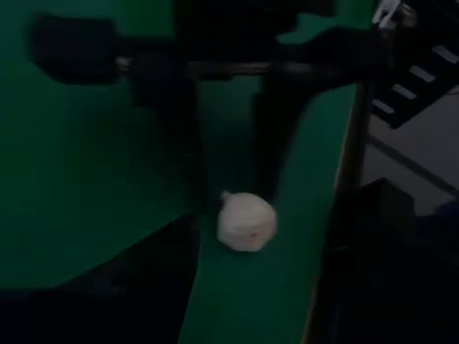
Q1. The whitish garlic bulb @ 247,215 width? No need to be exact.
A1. A grasp on the whitish garlic bulb @ 247,215 requires a jaw opening of about 3 cm.

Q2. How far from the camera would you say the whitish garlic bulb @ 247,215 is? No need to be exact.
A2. Relative to the camera, the whitish garlic bulb @ 247,215 sits at a depth of 18 cm.

